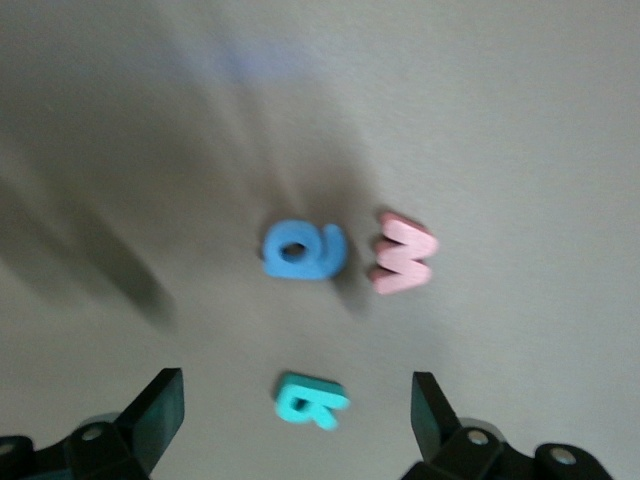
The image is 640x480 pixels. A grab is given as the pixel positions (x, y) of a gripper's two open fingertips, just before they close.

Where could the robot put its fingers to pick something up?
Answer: [[294, 428], [325, 364]]

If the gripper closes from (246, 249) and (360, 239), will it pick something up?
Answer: Yes

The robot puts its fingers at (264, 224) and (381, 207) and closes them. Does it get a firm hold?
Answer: No

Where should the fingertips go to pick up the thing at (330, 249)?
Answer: [[301, 294], [307, 195]]

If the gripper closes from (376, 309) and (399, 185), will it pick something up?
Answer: Yes

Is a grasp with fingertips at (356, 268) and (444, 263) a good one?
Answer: Yes

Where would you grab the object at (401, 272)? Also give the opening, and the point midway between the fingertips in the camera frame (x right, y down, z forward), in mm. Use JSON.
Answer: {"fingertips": [[367, 162], [425, 316]], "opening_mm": 82, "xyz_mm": [33, 2, 169]}

